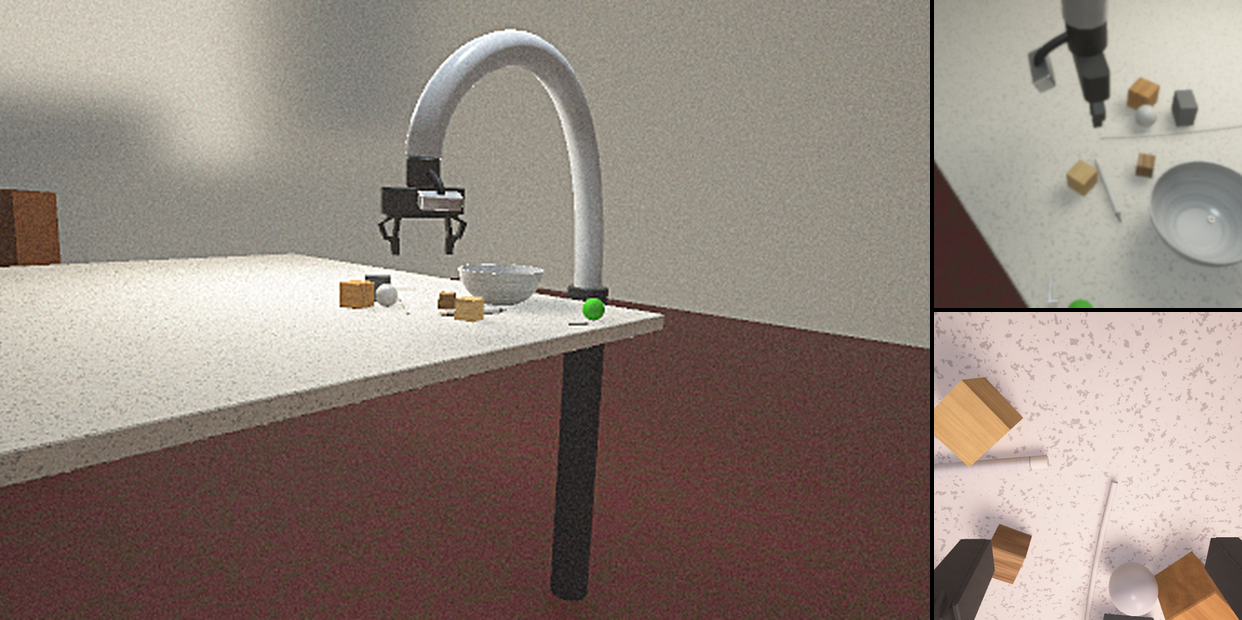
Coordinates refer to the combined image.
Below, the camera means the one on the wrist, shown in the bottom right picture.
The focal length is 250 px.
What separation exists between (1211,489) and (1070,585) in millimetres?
160

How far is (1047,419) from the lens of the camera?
189 millimetres

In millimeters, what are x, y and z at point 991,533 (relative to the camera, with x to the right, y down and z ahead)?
(-86, 60, 225)

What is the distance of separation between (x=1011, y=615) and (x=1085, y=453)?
194 mm

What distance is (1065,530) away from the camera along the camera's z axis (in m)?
0.225

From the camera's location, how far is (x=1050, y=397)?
183 millimetres

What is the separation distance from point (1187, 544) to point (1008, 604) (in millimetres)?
186

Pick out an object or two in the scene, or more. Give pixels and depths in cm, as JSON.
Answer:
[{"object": "pen", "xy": [965, 470], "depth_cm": 19.1}, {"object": "block", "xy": [971, 419], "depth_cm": 15.0}, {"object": "cube", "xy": [1009, 553], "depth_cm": 19.7}, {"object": "ball", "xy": [1133, 588], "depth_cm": 20.5}]

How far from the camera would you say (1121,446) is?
0.198 metres

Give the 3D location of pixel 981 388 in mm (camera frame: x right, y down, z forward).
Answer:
(-67, -49, 158)

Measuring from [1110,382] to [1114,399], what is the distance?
1.2cm

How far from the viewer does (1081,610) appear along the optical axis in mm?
262

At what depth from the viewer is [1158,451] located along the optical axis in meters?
0.201

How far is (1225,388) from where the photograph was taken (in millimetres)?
184

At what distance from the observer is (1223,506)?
22.0 centimetres
